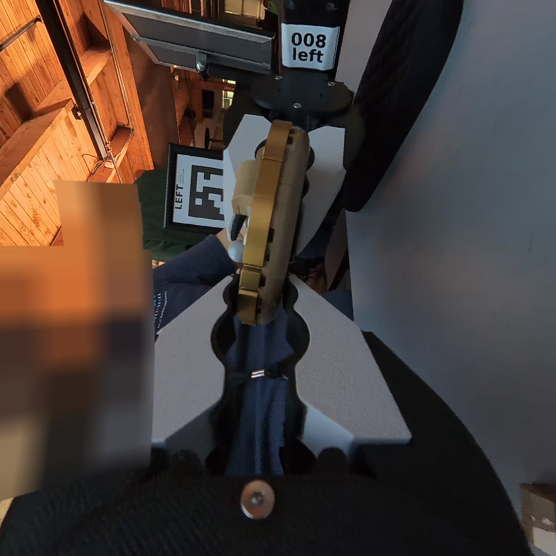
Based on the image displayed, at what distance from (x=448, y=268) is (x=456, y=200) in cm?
3.9

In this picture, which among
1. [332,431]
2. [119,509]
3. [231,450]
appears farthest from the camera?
[231,450]

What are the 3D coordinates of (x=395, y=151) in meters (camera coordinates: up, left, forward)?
(0.105, -0.098, 0.259)

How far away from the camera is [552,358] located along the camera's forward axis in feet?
0.354

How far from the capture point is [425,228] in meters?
0.199

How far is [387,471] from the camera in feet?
0.184

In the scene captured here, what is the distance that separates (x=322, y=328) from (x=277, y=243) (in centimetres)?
3.7

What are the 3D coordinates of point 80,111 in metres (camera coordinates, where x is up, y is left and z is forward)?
(2.113, 2.553, 3.722)

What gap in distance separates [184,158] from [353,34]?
0.559m

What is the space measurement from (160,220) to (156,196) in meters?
0.620

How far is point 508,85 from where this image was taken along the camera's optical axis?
0.153m

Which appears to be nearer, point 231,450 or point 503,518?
point 503,518

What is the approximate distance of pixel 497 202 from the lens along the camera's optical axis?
0.477 feet

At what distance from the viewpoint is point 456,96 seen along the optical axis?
0.192m

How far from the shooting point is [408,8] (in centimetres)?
23.6

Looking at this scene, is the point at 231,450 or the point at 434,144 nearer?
the point at 434,144

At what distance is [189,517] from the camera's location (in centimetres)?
4.4

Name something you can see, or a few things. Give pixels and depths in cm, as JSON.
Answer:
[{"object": "assembly", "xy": [265, 223], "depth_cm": 10.7}]
